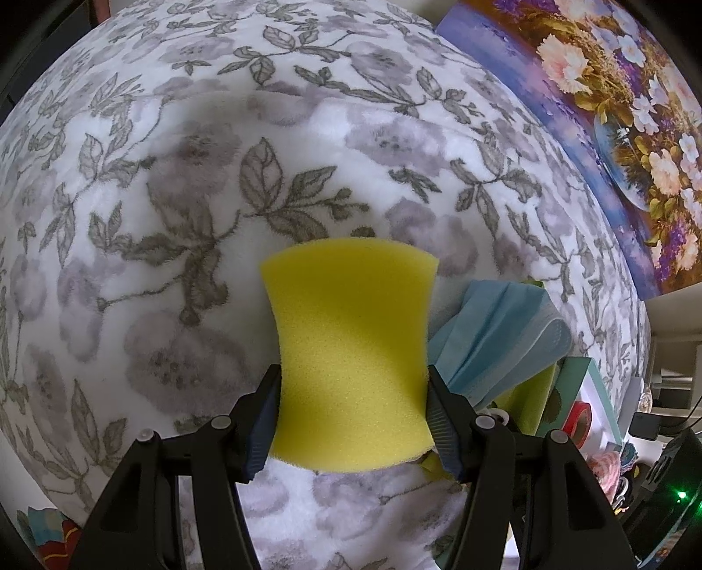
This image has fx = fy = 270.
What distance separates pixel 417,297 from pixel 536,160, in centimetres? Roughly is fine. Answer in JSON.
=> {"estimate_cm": 26}
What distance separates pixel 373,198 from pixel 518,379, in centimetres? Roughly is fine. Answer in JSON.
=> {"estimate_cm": 13}
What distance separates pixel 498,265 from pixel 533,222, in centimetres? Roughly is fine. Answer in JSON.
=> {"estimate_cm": 7}
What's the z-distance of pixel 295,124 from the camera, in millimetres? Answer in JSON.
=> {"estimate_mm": 143}
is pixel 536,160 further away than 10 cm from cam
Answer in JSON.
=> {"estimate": true}
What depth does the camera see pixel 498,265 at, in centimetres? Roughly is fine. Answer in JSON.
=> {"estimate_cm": 18}
